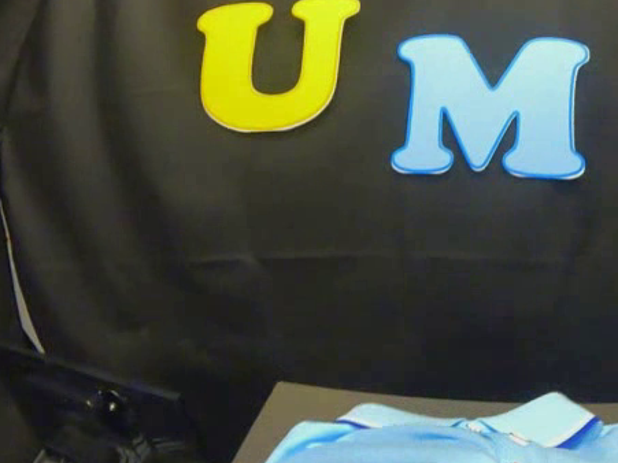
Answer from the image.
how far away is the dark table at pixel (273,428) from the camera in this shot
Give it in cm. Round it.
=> 32 cm.
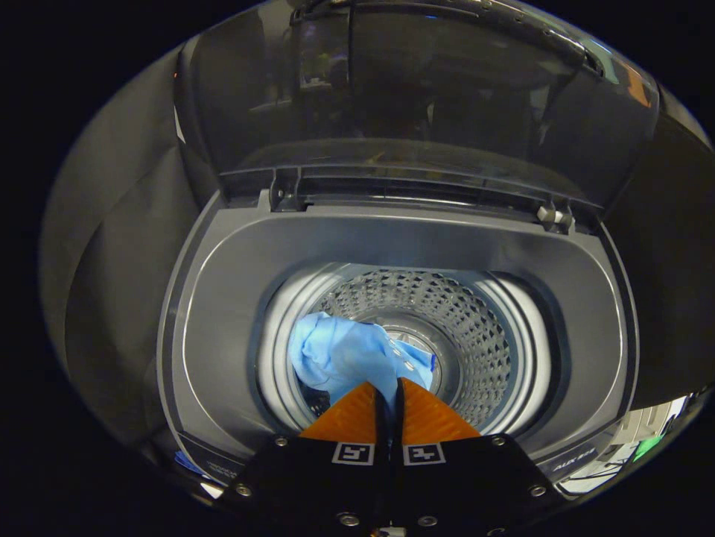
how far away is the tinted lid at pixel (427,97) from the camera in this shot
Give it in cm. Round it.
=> 11 cm.
